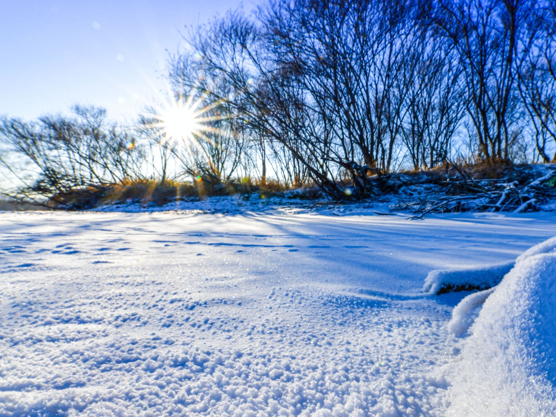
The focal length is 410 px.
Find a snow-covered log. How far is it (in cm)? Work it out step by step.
Position in the image: (466, 278)
Edges: (424, 285), (515, 265)
Span in pixels = √((515 − 424)² + (285 − 265)²) = 93 px
Physical span ≈ 28.0 cm
Depth = focal length × physical span ÷ span in pixels = 410 × 28.0 ÷ 93 = 123.4 cm
